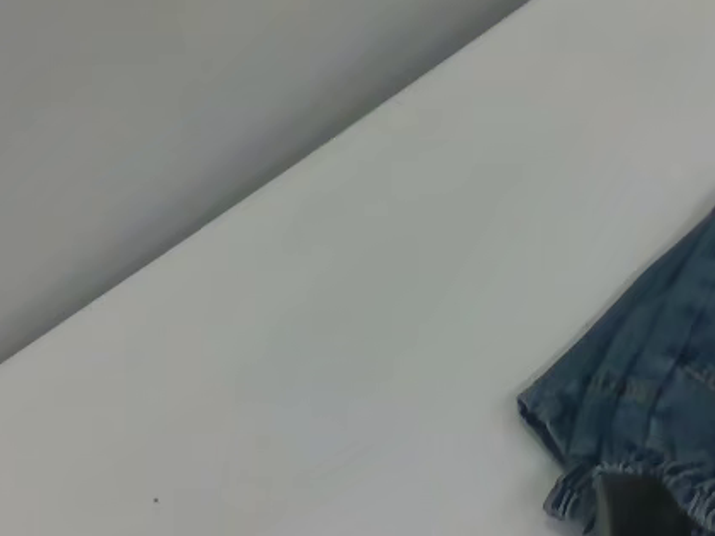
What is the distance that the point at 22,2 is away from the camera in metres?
0.557

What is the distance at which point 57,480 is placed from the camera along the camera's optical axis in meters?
0.678

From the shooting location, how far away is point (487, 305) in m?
0.644

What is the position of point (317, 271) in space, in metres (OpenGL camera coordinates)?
(-0.027, -0.002, -0.705)

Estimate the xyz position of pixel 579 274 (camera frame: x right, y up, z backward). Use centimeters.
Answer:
(13.6, -0.4, -63.2)

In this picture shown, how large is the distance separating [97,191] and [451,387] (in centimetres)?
26.7

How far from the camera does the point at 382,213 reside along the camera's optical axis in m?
0.713

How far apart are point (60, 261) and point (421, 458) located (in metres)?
0.294

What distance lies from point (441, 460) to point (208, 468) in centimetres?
14.9

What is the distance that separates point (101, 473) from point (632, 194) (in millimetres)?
378

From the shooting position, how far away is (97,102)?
642 mm

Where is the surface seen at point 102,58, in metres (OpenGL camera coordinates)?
(-0.145, 0.120, -0.618)

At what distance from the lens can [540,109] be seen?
2.340ft

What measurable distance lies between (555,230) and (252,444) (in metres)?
0.232

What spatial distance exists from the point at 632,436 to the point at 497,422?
0.270 ft

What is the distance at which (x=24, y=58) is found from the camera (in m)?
0.585

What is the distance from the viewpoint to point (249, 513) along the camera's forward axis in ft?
2.029

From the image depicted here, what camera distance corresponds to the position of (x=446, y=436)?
604 mm
